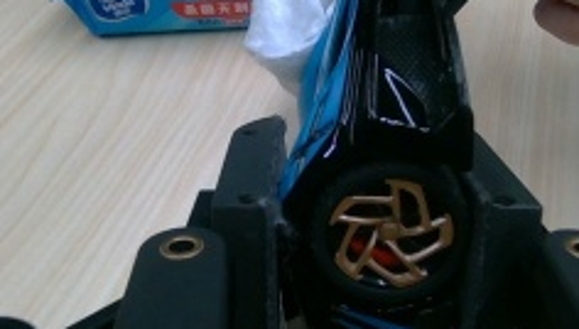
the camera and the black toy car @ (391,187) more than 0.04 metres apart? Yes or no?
yes
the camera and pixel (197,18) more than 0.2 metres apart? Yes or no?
yes
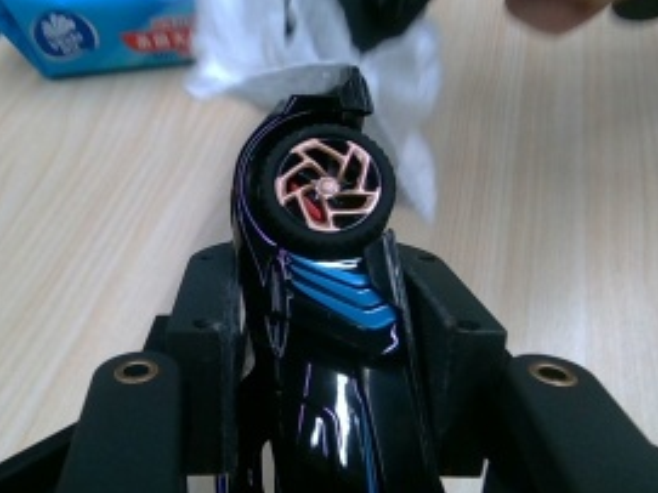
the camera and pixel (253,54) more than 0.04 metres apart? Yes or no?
yes
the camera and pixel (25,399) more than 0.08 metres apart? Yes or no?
yes
